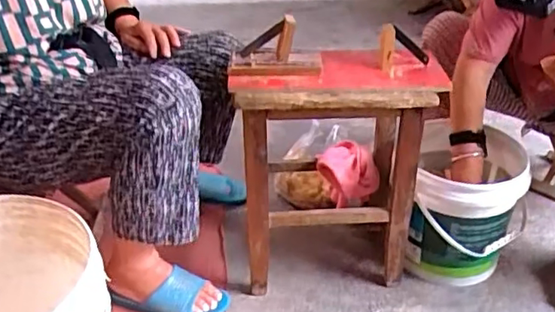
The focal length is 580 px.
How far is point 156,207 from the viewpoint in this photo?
958mm

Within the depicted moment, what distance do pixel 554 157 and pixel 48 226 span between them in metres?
1.246

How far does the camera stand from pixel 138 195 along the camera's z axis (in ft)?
3.095

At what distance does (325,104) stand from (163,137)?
0.850 ft

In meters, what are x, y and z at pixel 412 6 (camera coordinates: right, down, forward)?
(0.630, -0.700, 2.658)

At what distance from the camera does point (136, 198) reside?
95.0cm

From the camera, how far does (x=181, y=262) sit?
1.172m

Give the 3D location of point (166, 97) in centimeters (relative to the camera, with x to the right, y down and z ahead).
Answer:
(-16.5, -8.8, 87.7)

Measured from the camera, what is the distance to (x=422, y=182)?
107.2 centimetres

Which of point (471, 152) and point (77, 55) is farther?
point (471, 152)

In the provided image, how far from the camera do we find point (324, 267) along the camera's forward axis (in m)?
1.230

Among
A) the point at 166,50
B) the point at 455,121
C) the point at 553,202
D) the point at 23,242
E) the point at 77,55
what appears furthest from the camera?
the point at 553,202

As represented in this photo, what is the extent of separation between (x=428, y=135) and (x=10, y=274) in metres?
0.847

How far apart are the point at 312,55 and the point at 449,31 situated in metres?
0.436

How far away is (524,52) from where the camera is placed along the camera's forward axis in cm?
117.6

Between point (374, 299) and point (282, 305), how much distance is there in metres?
0.180

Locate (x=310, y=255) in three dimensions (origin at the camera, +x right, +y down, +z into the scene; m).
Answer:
(0.072, 0.214, 1.256)

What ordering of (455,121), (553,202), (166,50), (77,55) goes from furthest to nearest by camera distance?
(553,202) > (455,121) > (166,50) > (77,55)

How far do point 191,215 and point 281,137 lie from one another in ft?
2.334

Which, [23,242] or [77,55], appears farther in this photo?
[77,55]

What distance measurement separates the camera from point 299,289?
1.171m

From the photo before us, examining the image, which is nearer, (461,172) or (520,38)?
(520,38)

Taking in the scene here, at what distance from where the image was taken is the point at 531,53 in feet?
3.871
